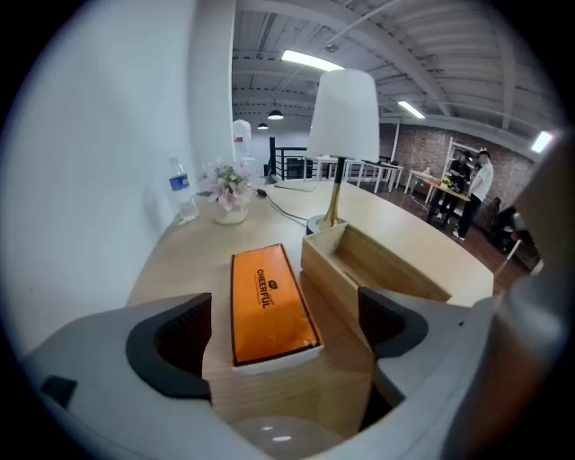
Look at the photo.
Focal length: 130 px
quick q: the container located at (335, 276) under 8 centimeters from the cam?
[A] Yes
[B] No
[B] No
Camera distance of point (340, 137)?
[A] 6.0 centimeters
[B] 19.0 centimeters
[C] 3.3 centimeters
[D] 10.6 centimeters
[B] 19.0 centimeters
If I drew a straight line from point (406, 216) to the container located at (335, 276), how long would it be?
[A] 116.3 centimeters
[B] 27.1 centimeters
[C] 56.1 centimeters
[C] 56.1 centimeters
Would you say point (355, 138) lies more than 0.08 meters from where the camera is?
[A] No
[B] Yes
[B] Yes
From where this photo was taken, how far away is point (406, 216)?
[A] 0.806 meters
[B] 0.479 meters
[B] 0.479 meters
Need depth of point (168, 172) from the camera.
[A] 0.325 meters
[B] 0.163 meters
[A] 0.325 meters
